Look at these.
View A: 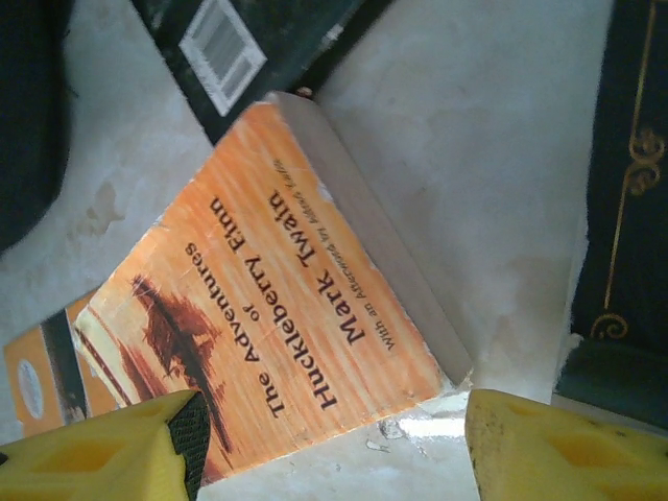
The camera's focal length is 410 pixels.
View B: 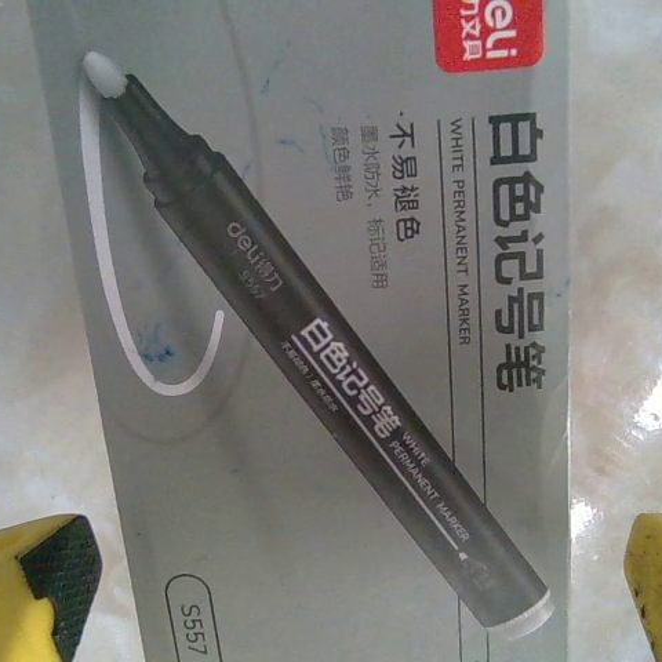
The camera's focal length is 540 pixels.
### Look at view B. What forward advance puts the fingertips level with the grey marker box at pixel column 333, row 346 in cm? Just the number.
1.1

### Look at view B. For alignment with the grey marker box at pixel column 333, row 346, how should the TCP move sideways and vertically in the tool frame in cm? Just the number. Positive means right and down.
(-0.5, -3.2)

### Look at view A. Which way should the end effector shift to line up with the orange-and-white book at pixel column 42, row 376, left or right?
left

